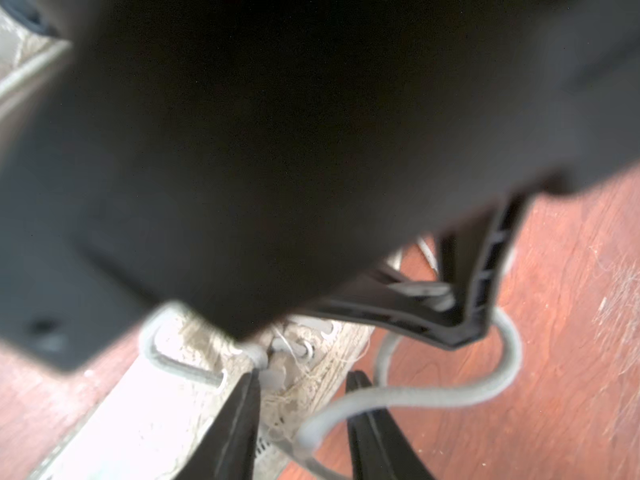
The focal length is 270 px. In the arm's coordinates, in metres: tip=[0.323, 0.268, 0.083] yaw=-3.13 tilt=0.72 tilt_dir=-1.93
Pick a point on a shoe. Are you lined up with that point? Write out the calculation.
Shoe: at (167, 415)
Going straight down, the gripper lands at: (290, 372)
Error right in the picture ≈ -0.049 m
Error up in the picture ≈ -0.015 m
Picture right, in the arm's axes = (cos(yaw), sin(yaw)) = (cos(-3.13), sin(-3.13)) = (-1.000, -0.012)
Picture up, in the arm's axes = (-sin(yaw), cos(yaw)) = (0.012, -1.000)
Move = error right × picture right + error up × picture up = -0.049 × (-1.000, -0.012) + (-0.015) × (0.012, -1.000) = (0.049, 0.016) m
Goal = tip + move = (0.323, 0.268) + (0.049, 0.016) = (0.372, 0.284) m
Distance to move = √(0.049² + 0.016²) = 0.052 m
Lined up (within 0.02 m)? 0.052 ≥ 0.02, so no
